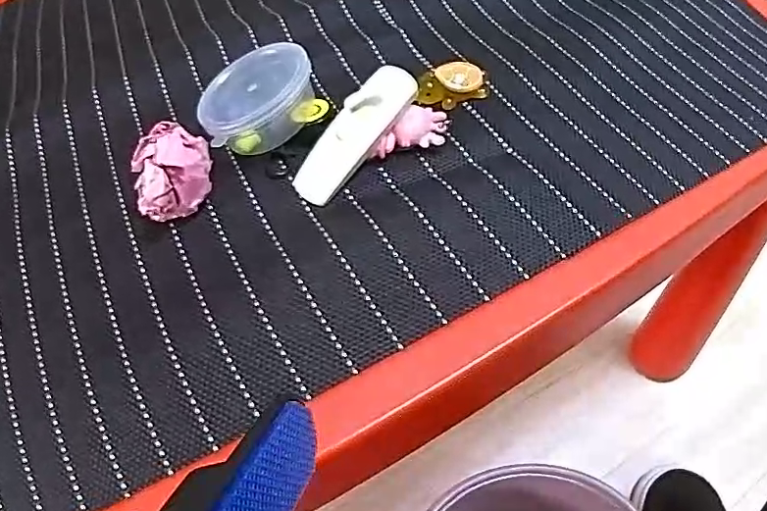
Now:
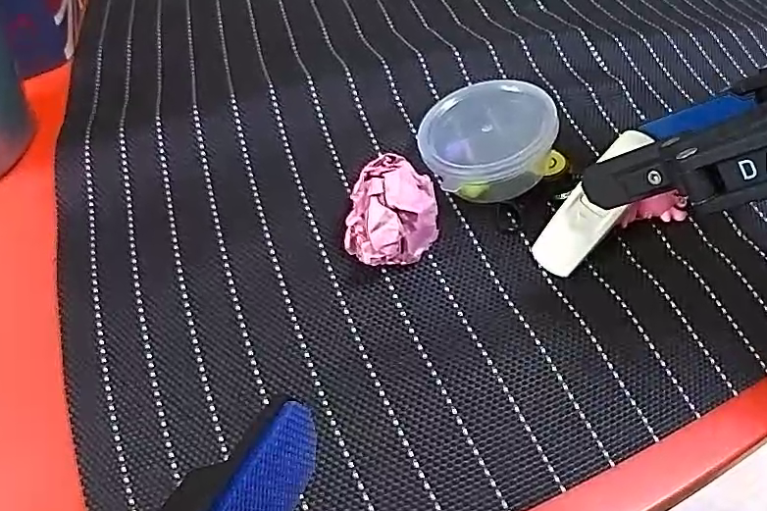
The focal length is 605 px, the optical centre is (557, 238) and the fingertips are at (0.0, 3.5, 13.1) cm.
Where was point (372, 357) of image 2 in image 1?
[157, 298]
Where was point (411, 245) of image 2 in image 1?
[184, 197]
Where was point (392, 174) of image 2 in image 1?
[164, 138]
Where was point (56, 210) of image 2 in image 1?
out of view
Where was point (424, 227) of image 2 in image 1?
[193, 179]
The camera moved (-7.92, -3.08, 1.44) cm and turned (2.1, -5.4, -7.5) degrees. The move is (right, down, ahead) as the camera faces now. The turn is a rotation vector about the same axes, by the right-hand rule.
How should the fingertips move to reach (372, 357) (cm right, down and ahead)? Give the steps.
Same point in image 1: (157, 298)
Lens distortion: too large to triangulate
Estimated depth ≈ 20.6 cm
Right of the camera ≈ -6.6 cm
Down from the camera ≈ 4.2 cm
Offset = (right, down, depth) - fingertips = (-6.6, 4.2, 20.6) - (0.0, 3.5, 13.1) = (-6.6, 0.7, 7.5) cm
Between the fingers? no
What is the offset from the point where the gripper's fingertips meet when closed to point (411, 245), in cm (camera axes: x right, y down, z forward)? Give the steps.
Same point in image 1: (184, 197)
Lens distortion: too large to triangulate
Estimated depth ≈ 22.0 cm
Right of the camera = (x - centre x) * depth / focal length = (411 - 557) * 22.0 / 605 = -5.3 cm
Down from the camera = (y - centre y) * depth / focal length = (245 - 238) * 22.0 / 605 = 0.3 cm
Offset = (right, down, depth) - fingertips = (-5.3, 0.3, 22.0) - (0.0, 3.5, 13.1) = (-5.3, -3.2, 8.9) cm
Between the fingers? no
